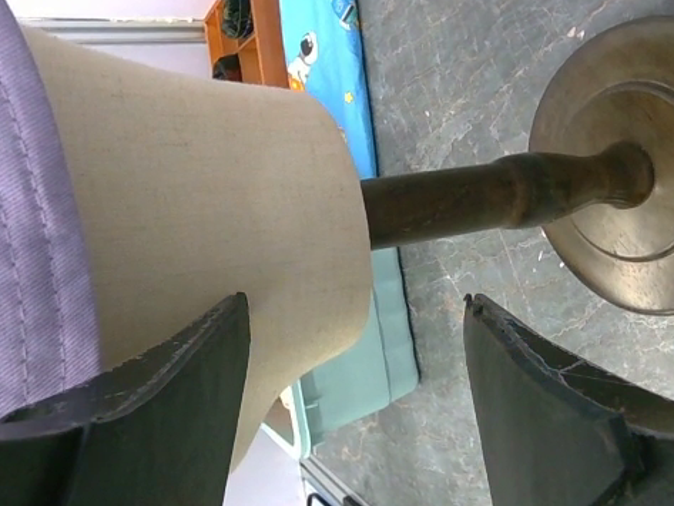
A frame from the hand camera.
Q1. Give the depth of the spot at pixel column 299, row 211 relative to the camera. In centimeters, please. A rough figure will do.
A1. Depth: 16 cm.

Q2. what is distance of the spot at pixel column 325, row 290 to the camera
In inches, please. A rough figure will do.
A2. It's about 7 in away.

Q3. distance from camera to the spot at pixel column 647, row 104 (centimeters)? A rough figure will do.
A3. The camera is 26 cm from the spot at pixel column 647, row 104.

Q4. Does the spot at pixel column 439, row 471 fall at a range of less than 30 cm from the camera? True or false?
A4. false

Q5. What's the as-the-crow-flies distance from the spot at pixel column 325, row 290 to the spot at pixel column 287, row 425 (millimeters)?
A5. Approximately 388 mm.

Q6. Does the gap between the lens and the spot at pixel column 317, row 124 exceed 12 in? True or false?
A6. false

